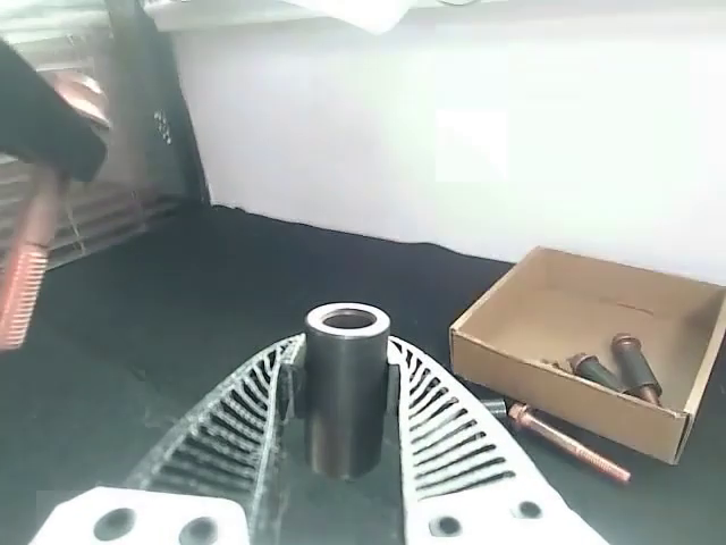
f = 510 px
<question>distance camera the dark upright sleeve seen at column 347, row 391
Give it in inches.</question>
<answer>4.6 in</answer>
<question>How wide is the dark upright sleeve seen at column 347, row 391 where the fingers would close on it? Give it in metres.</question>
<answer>0.020 m</answer>
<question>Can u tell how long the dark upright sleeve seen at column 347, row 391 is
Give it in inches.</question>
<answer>1.7 in</answer>
